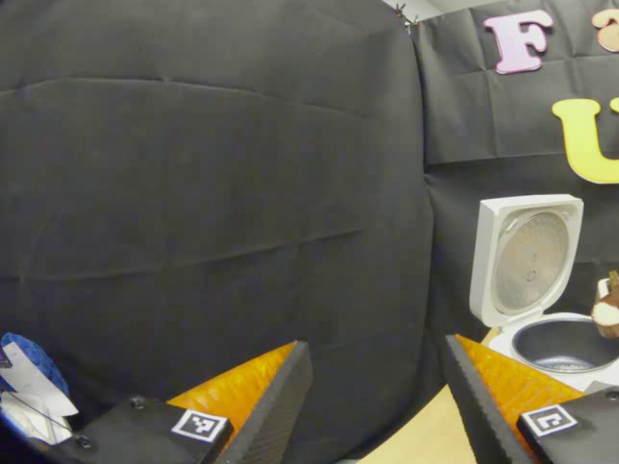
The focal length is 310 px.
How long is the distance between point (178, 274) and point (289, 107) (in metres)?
0.55

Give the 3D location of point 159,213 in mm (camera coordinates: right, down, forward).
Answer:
(-305, -35, 566)

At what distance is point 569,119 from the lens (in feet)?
2.25

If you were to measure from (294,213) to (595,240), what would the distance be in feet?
3.12

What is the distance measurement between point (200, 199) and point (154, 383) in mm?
487

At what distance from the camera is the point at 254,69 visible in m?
0.67

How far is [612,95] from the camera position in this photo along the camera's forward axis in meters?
0.53

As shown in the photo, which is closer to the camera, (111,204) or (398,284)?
(111,204)

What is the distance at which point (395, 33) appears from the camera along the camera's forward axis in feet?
3.60

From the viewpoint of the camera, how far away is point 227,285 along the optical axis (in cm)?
68.3

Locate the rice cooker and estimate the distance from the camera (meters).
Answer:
(570, 345), 0.434 meters

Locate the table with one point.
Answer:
(417, 461)

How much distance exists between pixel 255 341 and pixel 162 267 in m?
0.32

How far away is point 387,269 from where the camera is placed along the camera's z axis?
3.429 ft

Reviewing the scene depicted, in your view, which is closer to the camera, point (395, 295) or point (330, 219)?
point (330, 219)

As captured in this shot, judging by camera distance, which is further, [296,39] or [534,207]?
[296,39]

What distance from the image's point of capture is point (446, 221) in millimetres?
1120

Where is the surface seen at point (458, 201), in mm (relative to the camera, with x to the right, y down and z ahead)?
(569, -130, 1078)

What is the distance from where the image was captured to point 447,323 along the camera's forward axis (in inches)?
44.12
